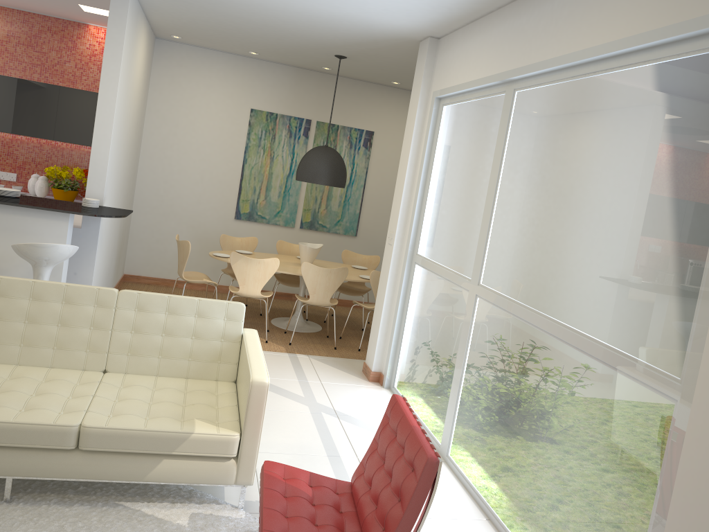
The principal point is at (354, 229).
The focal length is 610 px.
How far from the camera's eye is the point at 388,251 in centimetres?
575

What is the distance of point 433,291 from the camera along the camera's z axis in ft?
16.2

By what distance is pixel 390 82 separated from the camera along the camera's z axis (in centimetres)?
834

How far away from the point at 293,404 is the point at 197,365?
126 cm

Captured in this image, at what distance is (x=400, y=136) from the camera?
28.7 ft

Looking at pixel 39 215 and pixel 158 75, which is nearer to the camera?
pixel 39 215

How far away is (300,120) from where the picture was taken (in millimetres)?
8367

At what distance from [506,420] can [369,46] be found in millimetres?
4096

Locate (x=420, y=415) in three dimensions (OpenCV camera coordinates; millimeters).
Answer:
(523, 1472, 4849)

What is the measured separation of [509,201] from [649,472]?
1863 millimetres

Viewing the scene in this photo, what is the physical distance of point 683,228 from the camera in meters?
2.48

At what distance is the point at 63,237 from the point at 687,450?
15.0 feet

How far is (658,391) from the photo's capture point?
249 cm

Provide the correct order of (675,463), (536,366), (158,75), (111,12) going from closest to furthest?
(675,463)
(536,366)
(111,12)
(158,75)

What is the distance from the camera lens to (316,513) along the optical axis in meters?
2.71

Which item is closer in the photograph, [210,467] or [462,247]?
[210,467]

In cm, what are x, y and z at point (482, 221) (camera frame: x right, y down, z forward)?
(88, -6, 424)

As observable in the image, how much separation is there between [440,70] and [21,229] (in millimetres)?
3703

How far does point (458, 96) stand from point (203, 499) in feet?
11.4

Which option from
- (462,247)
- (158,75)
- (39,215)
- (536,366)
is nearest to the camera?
(536,366)

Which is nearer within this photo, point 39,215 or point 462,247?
point 462,247

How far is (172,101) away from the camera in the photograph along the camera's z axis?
798 cm

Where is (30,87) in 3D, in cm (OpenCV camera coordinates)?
(-384, -169, 727)
